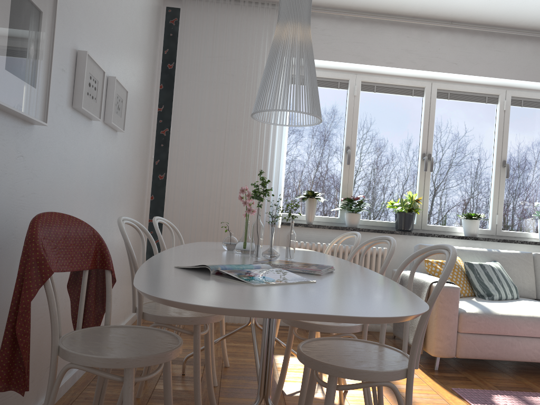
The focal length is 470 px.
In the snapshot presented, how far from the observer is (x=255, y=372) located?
9.53 ft

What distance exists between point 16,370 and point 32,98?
3.07 ft

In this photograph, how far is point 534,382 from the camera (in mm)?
3143

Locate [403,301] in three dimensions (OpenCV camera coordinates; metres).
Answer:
(0.35, 0.24, 1.23)

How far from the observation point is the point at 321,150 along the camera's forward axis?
179 inches

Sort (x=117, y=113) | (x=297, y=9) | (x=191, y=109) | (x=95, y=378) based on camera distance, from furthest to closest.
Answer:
(x=191, y=109) > (x=117, y=113) > (x=95, y=378) > (x=297, y=9)

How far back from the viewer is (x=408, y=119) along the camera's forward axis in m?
4.61

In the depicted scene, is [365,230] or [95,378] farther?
[365,230]

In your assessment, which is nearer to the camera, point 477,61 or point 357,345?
point 357,345

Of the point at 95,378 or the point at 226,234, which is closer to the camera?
the point at 95,378

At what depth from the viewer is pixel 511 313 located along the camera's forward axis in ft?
10.7

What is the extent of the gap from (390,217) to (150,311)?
10.1 feet

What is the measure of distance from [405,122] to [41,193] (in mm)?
3603

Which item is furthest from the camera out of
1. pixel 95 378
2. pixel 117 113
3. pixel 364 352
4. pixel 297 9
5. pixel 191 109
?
pixel 191 109

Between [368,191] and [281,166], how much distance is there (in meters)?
0.97

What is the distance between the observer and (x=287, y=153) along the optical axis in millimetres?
4525

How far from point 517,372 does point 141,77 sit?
351 cm

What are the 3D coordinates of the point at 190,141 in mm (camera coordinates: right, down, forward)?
(-700, -609, 4124)

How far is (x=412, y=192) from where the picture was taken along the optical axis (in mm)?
4607

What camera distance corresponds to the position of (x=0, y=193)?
63.2 inches

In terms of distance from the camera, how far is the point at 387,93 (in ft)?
15.0

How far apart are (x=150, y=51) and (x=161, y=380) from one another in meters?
2.58

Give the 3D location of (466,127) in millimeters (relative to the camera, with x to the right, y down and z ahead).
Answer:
(1959, -823, 4650)
